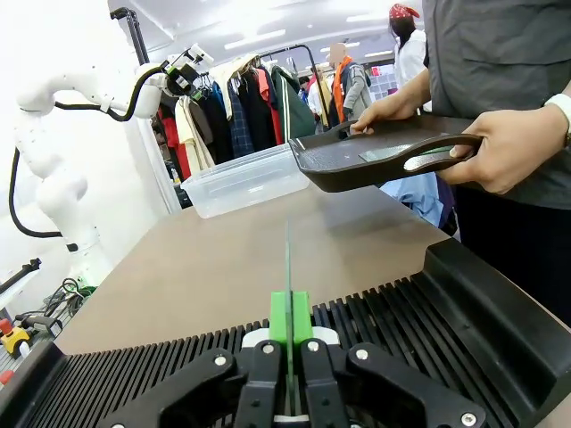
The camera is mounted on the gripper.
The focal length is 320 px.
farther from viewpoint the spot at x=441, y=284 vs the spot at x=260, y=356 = the spot at x=441, y=284
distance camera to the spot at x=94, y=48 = 157.2 cm
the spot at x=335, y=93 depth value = 333.3 cm
